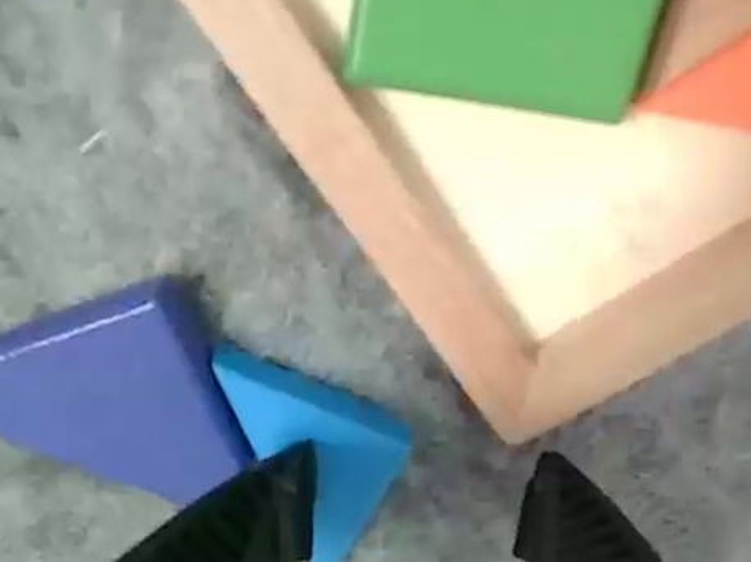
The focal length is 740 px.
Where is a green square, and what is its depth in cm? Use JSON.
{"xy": [505, 25], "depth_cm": 8.3}
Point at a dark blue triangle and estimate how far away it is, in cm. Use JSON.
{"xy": [79, 385], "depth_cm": 10.8}
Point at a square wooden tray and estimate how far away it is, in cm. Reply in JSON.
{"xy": [358, 203], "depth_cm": 9.3}
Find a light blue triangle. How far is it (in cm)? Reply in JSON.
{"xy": [317, 431], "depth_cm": 11.5}
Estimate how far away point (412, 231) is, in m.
0.094
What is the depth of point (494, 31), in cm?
8.3
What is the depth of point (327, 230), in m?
0.106
